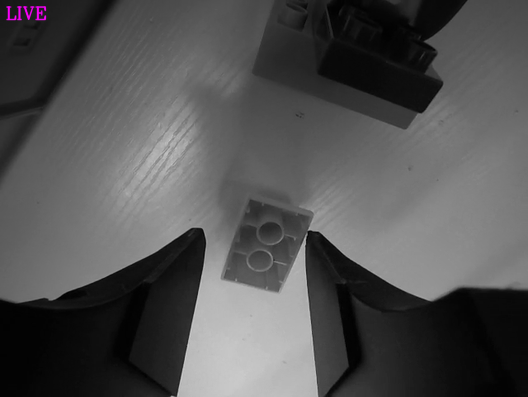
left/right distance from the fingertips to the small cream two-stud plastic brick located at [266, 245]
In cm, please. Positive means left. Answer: -0.7
